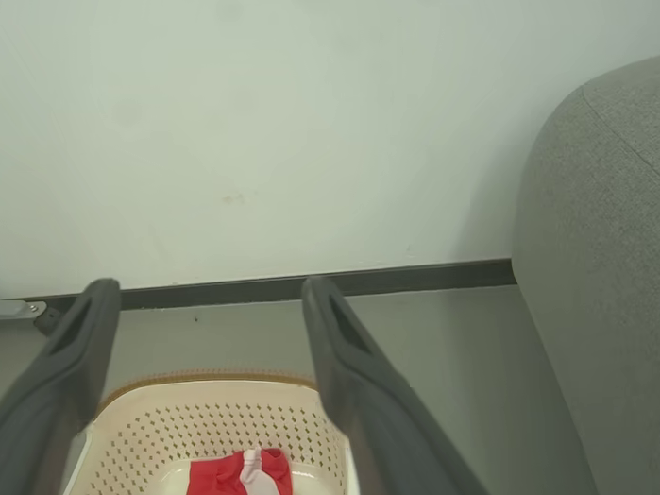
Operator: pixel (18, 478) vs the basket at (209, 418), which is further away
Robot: The basket at (209, 418) lies farther out.
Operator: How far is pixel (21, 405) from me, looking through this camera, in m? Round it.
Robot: The camera is 0.07 m from pixel (21, 405).
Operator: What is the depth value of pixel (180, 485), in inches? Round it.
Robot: It's roughly 21 in from the lens.
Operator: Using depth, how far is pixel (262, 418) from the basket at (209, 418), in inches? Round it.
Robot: Straight line: 3 in.
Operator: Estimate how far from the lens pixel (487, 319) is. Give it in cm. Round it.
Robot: The depth is 69 cm.
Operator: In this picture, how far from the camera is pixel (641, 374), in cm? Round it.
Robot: About 32 cm from the camera.
